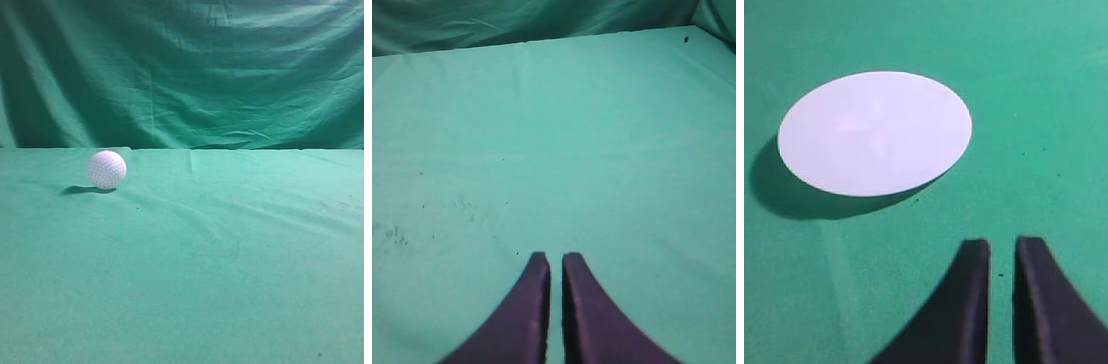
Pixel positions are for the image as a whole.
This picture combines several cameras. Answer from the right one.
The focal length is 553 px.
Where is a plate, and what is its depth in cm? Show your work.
Pixel: (876, 132)
Edges: (778, 141), (972, 127)
Span in pixels = sqrt((972 - 778)**2 + (141 - 127)**2) = 195 px
Physical span ~ 11.7 cm
Distance = focal length * physical span / span in pixels = 553 * 11.7 / 195 = 33.2 cm
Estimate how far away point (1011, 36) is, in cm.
43.1
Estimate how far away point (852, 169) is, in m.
0.320
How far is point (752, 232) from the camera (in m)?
0.301
